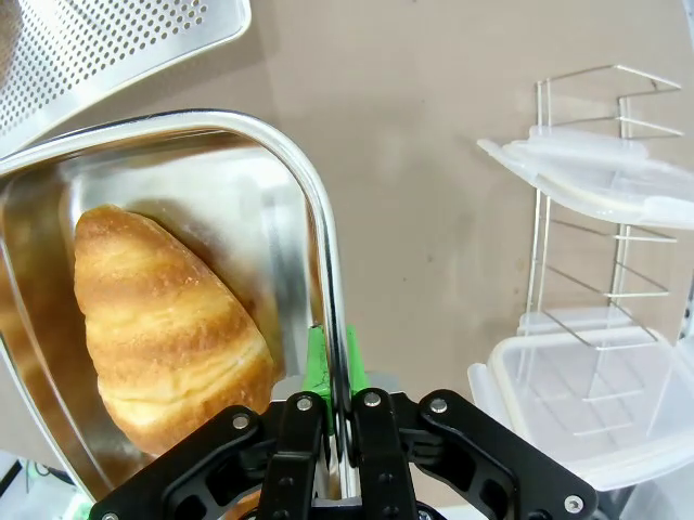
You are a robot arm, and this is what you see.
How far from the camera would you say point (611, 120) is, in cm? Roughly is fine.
Maybe 28 cm.
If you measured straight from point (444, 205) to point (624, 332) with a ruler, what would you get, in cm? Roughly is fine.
Just about 23 cm.
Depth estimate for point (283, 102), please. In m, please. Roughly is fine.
Maybe 0.29 m.
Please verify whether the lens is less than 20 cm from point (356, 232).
No.
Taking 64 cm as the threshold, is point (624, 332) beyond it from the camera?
No.
